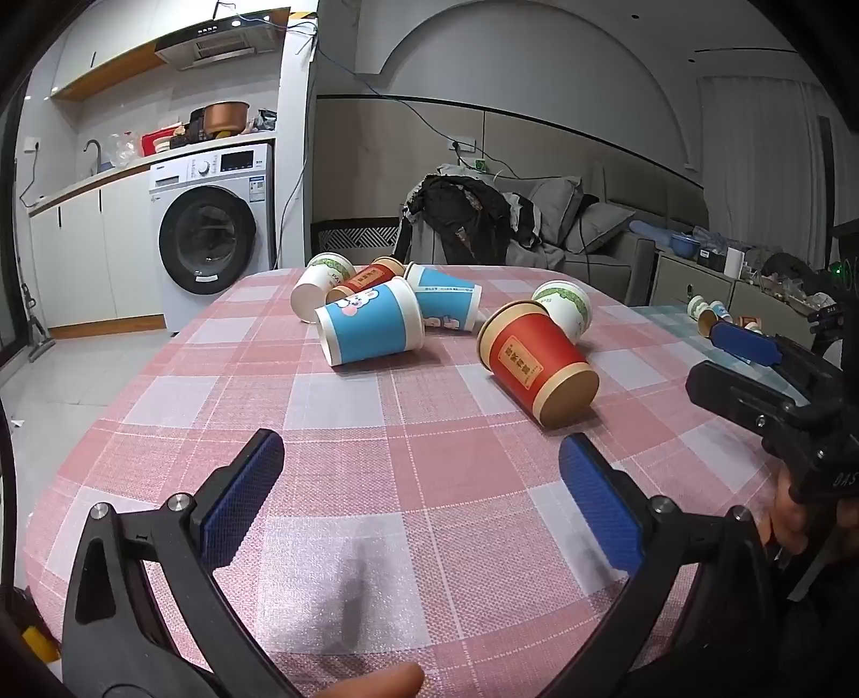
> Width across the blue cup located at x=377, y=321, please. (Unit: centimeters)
5.9 cm
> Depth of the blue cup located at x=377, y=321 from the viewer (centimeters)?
27.6 cm
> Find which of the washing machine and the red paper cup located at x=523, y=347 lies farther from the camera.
The washing machine
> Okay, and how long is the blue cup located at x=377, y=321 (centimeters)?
8.8 cm
